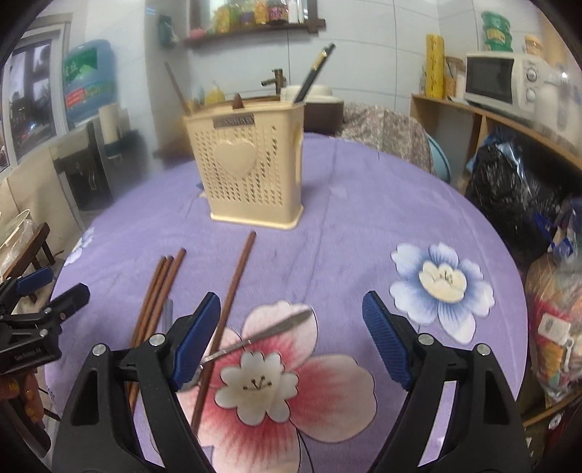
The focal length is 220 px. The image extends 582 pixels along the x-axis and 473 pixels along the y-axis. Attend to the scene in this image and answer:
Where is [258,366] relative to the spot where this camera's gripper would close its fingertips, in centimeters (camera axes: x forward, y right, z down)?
(2.3, -2.7, 6.7)

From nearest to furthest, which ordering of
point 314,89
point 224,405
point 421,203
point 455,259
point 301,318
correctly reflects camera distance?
point 224,405 → point 301,318 → point 455,259 → point 421,203 → point 314,89

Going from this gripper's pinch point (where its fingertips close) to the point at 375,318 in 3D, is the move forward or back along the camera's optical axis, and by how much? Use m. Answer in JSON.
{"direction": "back", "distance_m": 0.035}

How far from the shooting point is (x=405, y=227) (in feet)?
0.919

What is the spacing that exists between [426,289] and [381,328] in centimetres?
15.1

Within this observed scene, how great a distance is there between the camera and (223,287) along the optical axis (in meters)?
0.219

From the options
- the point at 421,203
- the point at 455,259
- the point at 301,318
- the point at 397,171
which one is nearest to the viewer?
the point at 301,318

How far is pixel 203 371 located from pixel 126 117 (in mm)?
1147

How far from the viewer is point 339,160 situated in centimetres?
47.3

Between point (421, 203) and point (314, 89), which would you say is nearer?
point (421, 203)

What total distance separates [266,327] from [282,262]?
81 millimetres

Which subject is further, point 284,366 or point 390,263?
point 390,263

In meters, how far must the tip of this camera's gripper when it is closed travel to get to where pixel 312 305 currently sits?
0.076

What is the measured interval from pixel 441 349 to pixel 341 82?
49.89 inches

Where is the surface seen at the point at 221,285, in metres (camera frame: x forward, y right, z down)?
(0.221, -0.072, 0.052)

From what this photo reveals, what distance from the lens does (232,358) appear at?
15.8 centimetres

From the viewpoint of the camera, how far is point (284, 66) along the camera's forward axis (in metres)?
0.939

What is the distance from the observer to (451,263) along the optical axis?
0.722 ft

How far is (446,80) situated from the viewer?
0.687m

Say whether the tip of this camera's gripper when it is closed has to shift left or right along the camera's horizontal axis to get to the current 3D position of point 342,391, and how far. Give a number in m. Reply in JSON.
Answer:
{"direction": "right", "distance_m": 0.037}

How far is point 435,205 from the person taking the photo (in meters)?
0.318

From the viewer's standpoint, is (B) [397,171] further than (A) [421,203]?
Yes

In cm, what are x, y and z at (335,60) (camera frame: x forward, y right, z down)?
(89.6, 23.0, -91.5)

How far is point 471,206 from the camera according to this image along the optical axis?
0.316 meters

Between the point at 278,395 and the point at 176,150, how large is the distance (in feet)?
3.157

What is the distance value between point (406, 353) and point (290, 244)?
20.9cm

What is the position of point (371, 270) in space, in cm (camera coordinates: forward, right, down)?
(22.7, 8.5, 3.7)
